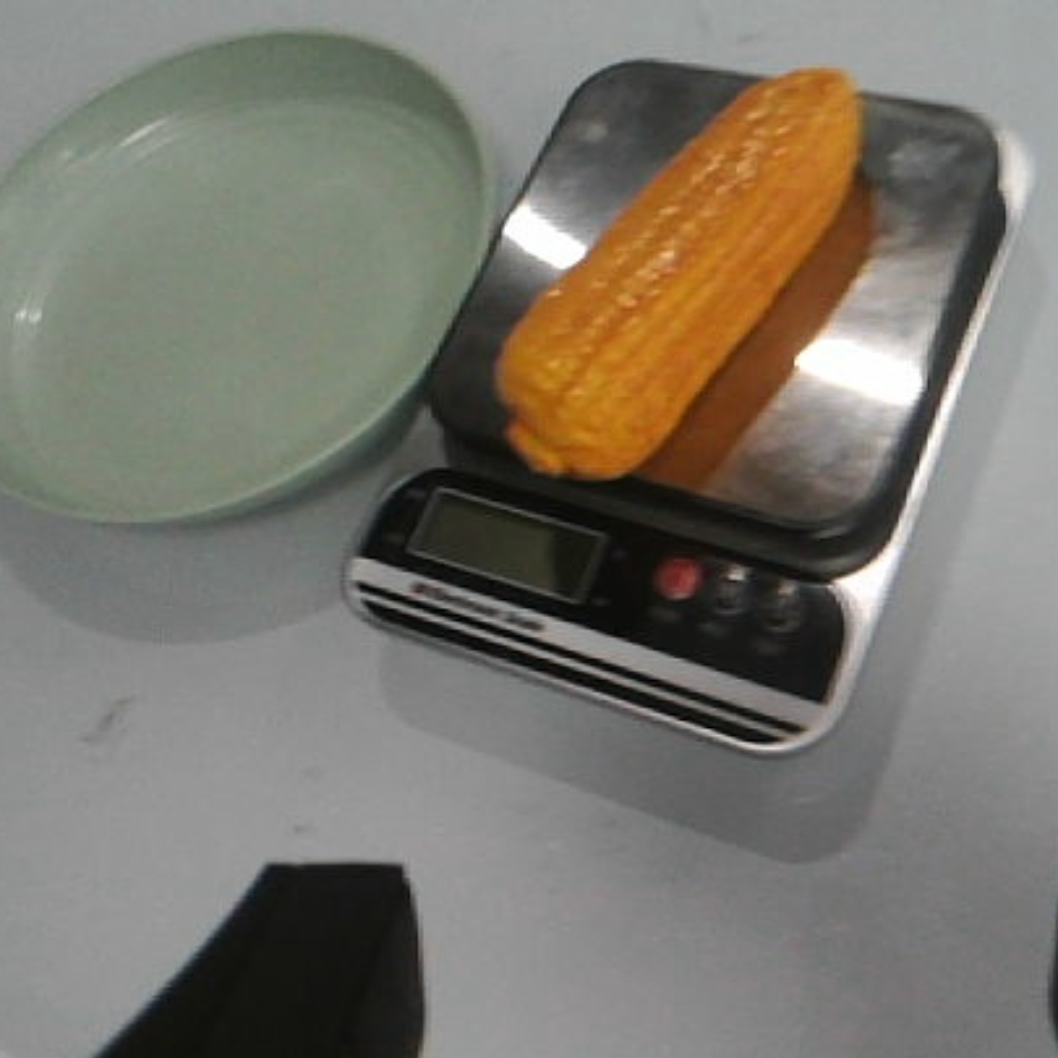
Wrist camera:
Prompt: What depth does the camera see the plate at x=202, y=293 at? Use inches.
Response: 17.4 in.

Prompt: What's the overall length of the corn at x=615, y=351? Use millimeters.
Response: 134 mm.

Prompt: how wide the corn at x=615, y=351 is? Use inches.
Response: 1.7 in.

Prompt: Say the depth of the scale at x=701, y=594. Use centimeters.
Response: 33.5 cm.

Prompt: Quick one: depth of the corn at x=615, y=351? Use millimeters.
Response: 310 mm.

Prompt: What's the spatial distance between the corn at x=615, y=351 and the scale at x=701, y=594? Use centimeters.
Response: 6.7 cm.

